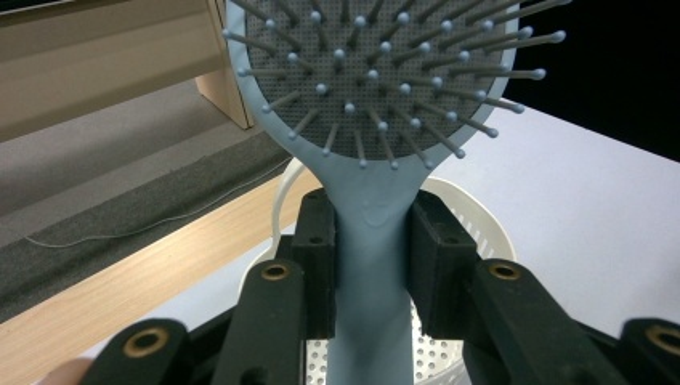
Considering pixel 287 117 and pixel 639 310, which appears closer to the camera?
pixel 287 117

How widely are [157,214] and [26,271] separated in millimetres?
444

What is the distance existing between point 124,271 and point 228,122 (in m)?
1.58

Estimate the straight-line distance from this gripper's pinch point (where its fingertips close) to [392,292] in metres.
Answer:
0.03

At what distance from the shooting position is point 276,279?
6.9 centimetres

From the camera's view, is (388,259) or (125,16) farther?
(125,16)

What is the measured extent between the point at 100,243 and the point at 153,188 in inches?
11.88

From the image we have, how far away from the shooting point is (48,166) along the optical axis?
162.3cm

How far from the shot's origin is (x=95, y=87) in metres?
1.28

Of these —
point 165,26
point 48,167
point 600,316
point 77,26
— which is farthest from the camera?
point 48,167

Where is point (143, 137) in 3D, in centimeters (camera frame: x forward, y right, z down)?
(177.0, -100.5, -28.6)

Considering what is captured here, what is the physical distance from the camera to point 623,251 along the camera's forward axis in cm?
31.7

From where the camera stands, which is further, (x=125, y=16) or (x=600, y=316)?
(x=125, y=16)

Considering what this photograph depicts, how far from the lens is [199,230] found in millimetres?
394

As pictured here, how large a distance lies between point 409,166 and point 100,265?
142.4 centimetres

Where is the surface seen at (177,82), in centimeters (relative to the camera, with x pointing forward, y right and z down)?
(144.9, -68.2, -46.2)

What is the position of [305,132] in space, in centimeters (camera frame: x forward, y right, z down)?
(8.4, -0.8, -1.5)

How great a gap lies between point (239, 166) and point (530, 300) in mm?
1589

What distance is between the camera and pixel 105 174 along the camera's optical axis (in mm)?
1560

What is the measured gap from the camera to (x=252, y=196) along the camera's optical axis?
1.420ft

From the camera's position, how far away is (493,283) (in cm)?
6.7

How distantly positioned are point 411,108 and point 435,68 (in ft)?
0.03

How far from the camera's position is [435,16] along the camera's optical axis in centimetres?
7.5

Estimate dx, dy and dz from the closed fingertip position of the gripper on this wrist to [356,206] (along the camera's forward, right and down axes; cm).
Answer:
(-2.4, -0.5, -0.4)

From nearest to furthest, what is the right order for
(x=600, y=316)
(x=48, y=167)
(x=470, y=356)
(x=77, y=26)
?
1. (x=470, y=356)
2. (x=600, y=316)
3. (x=77, y=26)
4. (x=48, y=167)

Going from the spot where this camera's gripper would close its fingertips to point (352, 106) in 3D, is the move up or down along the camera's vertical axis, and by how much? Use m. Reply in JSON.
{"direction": "up", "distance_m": 0.027}

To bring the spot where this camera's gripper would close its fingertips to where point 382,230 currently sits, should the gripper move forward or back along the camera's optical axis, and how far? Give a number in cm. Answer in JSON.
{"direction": "back", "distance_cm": 2.2}
